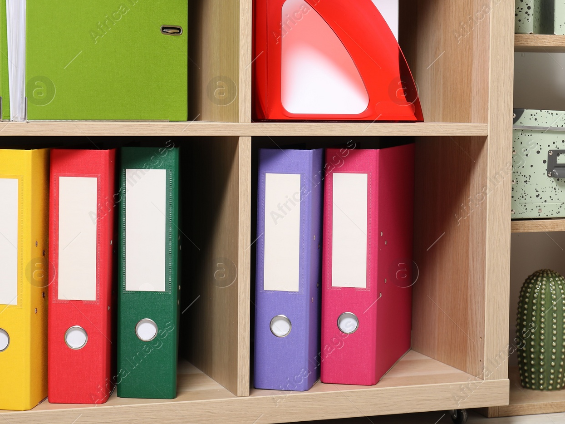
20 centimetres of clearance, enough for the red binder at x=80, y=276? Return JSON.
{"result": true}
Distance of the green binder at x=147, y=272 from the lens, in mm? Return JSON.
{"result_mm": 1258}
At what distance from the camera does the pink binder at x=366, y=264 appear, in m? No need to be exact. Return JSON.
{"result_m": 1.31}
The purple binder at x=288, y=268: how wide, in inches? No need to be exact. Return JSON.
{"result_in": 3}
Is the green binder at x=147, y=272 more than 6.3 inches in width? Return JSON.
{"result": false}
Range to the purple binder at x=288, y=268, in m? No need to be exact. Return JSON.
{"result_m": 1.29}
